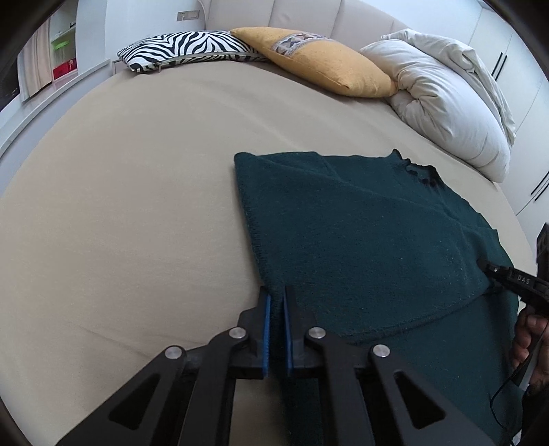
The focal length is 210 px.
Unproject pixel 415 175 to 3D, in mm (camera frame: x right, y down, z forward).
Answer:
(208, -89, 248)

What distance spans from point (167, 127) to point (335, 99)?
33.7 cm

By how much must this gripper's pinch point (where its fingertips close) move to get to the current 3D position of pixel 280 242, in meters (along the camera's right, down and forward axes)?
(0.005, -0.031, 0.005)

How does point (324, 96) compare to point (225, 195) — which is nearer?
point (225, 195)

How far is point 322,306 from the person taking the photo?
11.6 centimetres

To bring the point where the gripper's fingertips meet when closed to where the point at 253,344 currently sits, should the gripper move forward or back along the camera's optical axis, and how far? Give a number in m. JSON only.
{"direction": "back", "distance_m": 0.057}

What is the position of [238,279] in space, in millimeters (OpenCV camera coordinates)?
(-21, 26, 122)

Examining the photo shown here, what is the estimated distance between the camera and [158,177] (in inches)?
5.89

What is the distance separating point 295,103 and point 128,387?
0.367 metres

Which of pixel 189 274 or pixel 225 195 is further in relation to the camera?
pixel 225 195

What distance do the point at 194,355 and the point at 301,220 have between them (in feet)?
0.365

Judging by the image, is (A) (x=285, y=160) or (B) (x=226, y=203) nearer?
(B) (x=226, y=203)

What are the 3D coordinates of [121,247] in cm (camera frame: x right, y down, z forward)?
(-10.2, 0.8, 11.3)

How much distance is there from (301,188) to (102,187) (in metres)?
0.173

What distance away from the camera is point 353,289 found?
0.413ft

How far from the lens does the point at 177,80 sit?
0.916 ft

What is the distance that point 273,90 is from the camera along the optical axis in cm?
30.5

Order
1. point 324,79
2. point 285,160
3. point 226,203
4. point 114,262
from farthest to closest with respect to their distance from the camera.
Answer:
point 324,79, point 285,160, point 226,203, point 114,262

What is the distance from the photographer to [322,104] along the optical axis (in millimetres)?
312

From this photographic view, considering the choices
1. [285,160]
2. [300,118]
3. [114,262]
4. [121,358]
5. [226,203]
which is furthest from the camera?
[300,118]

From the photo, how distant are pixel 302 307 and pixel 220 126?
20.2 centimetres

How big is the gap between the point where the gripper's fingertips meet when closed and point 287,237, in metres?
0.036

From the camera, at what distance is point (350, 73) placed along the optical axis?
32.8cm

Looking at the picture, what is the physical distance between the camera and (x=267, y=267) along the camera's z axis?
124mm

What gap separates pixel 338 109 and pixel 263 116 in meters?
0.175

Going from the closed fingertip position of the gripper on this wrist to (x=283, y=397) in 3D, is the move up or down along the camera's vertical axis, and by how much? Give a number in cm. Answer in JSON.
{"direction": "down", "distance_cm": 5.0}

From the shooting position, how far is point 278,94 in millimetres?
295
